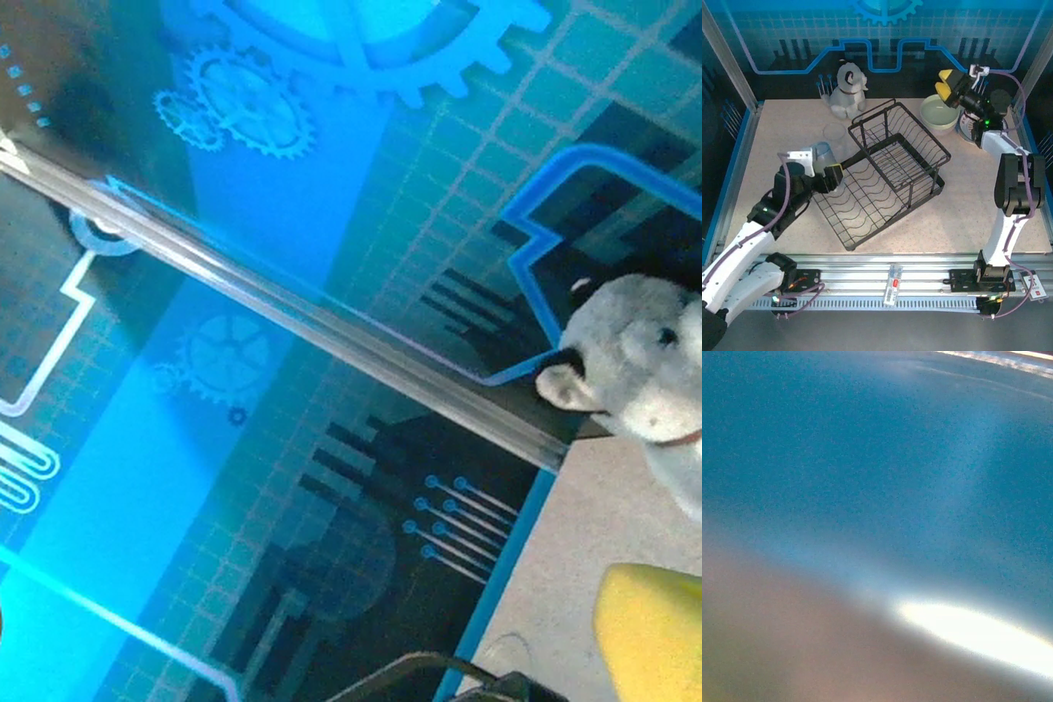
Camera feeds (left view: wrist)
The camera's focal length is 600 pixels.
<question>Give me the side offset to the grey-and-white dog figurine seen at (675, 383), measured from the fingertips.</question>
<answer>Right by 9.3 in.</answer>
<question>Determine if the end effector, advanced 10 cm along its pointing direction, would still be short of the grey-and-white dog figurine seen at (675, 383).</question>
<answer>Yes.</answer>
